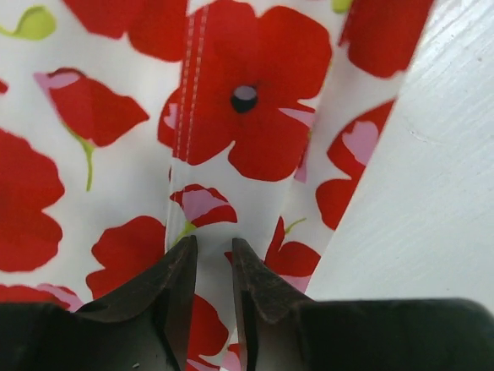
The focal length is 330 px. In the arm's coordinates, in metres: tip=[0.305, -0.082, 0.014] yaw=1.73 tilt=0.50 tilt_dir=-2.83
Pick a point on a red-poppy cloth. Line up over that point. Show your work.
Red-poppy cloth: pixel (80, 127)
Spot straight below the gripper: (213, 243)
Offset right in the picture ≈ -0.049 m
Offset up in the picture ≈ 0.053 m
Picture right, in the arm's axes = (cos(yaw), sin(yaw)) = (cos(1.73), sin(1.73)) = (-0.159, 0.987)
Picture up, in the arm's axes = (-sin(yaw), cos(yaw)) = (-0.987, -0.159)
Move = offset right · picture right + offset up · picture up = -0.049 · (-0.159, 0.987) + 0.053 · (-0.987, -0.159) = (-0.045, -0.057) m
New position = tip + move = (0.305, -0.082) + (-0.045, -0.057) = (0.260, -0.139) m
Distance to move = √((-0.045)² + (-0.057)²) = 0.073 m
Lined up before the move (within 0.02 m)? 0.073 ≥ 0.02, so no
